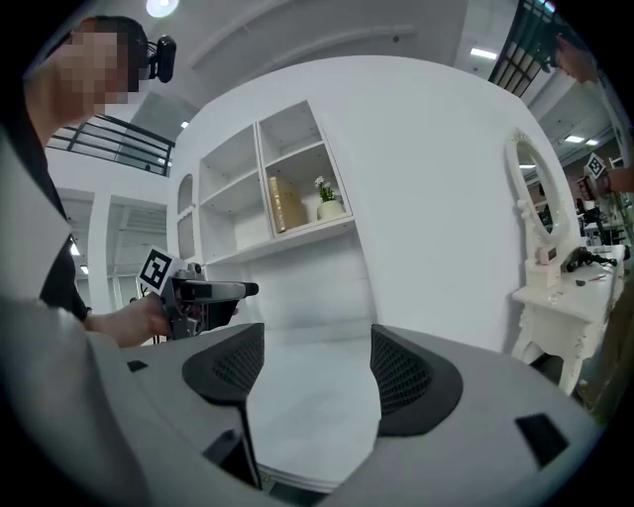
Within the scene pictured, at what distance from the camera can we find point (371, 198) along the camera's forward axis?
504 mm

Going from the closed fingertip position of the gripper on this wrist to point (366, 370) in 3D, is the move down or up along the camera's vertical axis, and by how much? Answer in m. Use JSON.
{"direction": "down", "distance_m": 0.369}

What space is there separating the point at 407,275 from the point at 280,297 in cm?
64.4

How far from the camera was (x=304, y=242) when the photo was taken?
2.275ft

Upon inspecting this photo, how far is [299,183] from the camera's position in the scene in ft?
2.434

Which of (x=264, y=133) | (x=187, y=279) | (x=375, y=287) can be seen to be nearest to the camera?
(x=187, y=279)

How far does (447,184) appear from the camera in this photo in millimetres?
536

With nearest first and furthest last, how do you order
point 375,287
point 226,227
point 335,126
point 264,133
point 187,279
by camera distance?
point 187,279 → point 375,287 → point 335,126 → point 264,133 → point 226,227

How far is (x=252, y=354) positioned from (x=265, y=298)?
32.88 inches

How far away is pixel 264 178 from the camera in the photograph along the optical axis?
0.553 meters

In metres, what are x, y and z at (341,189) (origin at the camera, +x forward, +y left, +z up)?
(0.471, -0.082, 0.207)

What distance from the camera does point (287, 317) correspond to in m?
0.799

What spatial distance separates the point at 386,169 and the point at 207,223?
0.907 m

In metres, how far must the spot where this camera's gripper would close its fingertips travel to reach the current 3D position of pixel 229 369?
0.063

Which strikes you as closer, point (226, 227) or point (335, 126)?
point (335, 126)

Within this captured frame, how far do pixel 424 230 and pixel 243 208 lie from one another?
970mm

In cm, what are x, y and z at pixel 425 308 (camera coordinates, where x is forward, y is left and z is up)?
(53.9, -46.7, -24.1)

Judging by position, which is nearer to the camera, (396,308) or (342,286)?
(396,308)

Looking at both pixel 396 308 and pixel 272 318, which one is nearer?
pixel 396 308

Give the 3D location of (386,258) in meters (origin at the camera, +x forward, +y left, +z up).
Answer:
(0.481, -0.238, -0.023)

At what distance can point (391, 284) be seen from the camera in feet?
1.564

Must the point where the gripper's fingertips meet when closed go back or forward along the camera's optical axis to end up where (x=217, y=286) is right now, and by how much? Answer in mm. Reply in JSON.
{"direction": "forward", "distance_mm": 87}

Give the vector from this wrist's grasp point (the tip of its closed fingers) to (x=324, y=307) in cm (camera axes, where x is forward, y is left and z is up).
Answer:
(63.8, -4.8, -23.1)

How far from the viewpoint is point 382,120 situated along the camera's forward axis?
0.588 m

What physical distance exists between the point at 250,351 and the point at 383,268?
0.475m

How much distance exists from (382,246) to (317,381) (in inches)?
20.86

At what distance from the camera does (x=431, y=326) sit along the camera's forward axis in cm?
53.2
